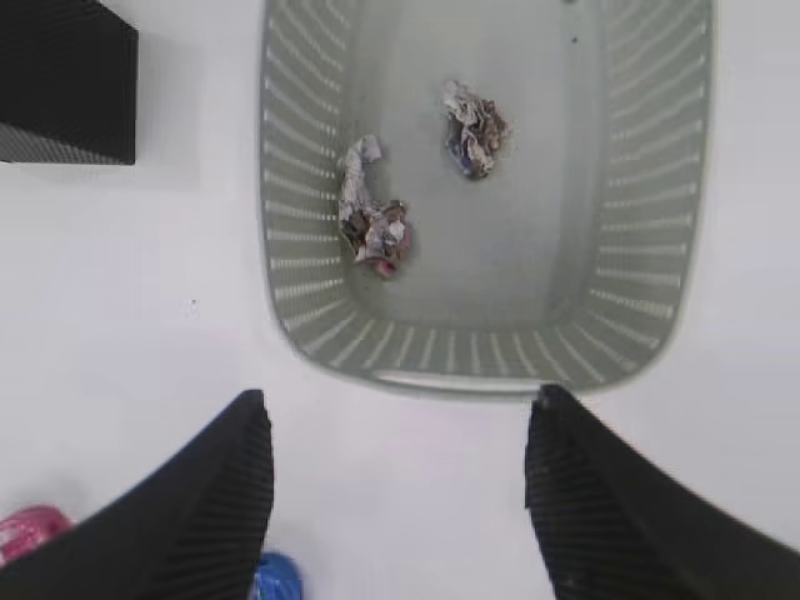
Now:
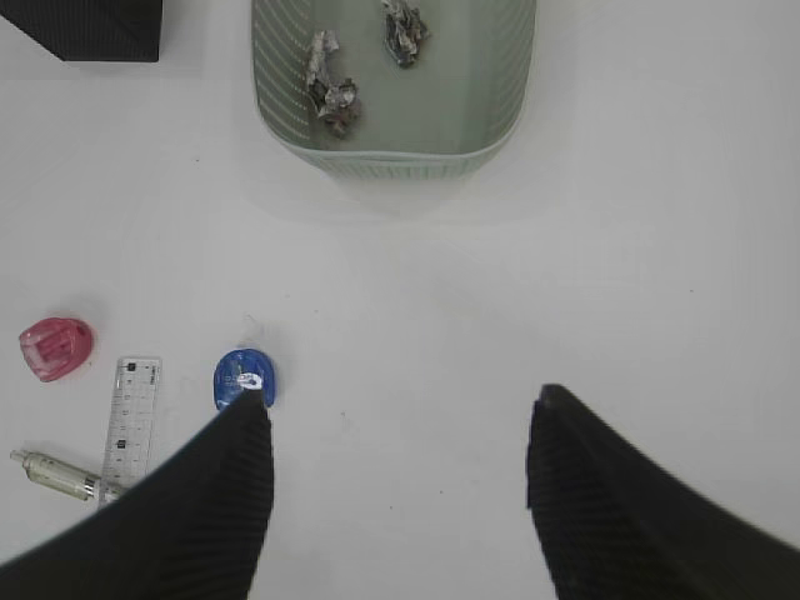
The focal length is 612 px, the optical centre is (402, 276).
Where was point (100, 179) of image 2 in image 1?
[66, 325]
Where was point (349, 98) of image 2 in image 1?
[397, 231]
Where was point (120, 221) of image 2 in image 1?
[94, 382]
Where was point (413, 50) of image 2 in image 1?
[487, 164]
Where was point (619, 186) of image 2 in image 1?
[771, 353]
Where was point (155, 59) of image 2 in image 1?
[130, 161]
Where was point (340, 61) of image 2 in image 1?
[384, 169]
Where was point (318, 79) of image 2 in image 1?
[355, 210]
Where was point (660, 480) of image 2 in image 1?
on the gripper
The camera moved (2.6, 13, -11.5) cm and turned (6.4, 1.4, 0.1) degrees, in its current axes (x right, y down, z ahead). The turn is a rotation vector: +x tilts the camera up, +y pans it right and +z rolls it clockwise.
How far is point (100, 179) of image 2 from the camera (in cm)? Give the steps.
Same point in image 1: (66, 325)
Lens distortion: small
With the camera's turn undone = (66, 325) rotated by (-6.4, -1.4, -0.1) degrees = (41, 397)
Shift in y = 397 - 179 = 218 px
Pixels from centre = 397 - 276 = 121 px
Depth = (focal length · move down - pixels from centre · move ahead) / shift = (612 · 13 - 121 · (-11.5)) / 218 = (7956 - (-1391.5)) / 218 = 9347.5 / 218 = 42.9 cm
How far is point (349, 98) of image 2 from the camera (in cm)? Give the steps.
Same point in image 1: (397, 231)
Lens distortion: small
With the camera's turn undone = (397, 231) rotated by (-6.4, -1.4, -0.1) degrees = (382, 299)
Shift in y = 299 - 98 = 201 px
Pixels from centre = 299 - 276 = 23 px
Depth = (focal length · move down - pixels from centre · move ahead) / shift = (612 · 13 - 23 · (-11.5)) / 201 = (7956 - (-264.5)) / 201 = 8220.5 / 201 = 40.9 cm
